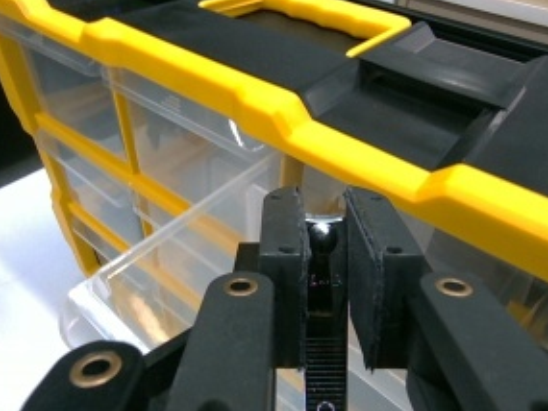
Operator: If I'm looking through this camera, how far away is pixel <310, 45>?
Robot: 20.8 cm
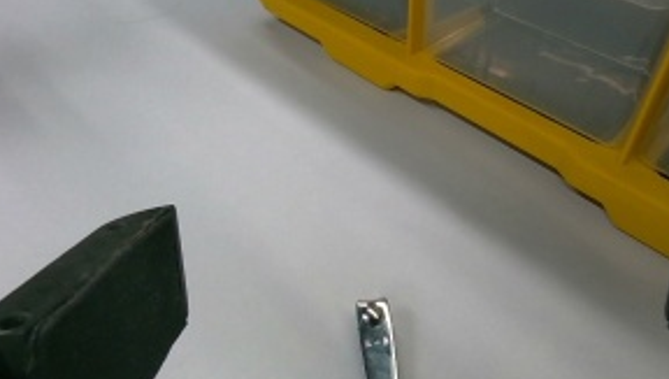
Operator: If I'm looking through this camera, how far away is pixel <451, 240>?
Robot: 20.8 cm
